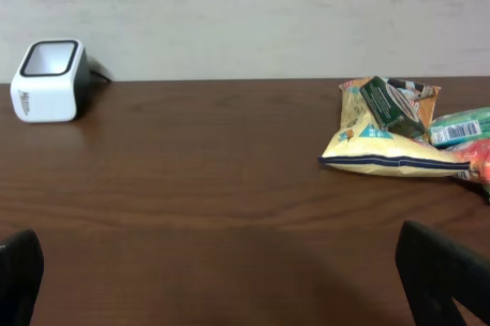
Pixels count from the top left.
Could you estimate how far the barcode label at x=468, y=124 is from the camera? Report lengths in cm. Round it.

It's roughly 40 centimeters from the lens.

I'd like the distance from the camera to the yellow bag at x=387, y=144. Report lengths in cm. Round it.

About 36 centimeters from the camera.

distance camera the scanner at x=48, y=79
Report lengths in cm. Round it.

The scanner at x=48, y=79 sits about 48 centimeters away.

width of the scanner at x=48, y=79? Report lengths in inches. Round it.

roughly 4 inches

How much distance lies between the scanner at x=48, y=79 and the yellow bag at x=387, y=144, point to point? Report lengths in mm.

434 millimeters or so.

